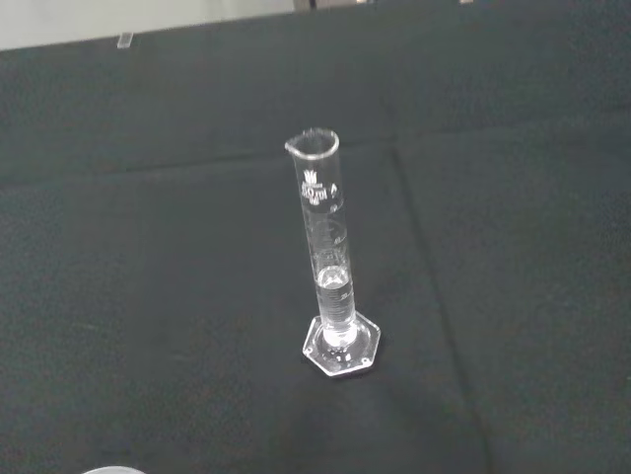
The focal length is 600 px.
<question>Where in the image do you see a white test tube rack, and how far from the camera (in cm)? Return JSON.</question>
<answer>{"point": null, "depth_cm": null}</answer>
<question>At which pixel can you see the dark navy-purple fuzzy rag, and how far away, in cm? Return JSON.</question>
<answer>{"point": null, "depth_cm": null}</answer>
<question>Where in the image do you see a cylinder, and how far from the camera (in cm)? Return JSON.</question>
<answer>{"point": [331, 268], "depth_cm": 39.8}</answer>
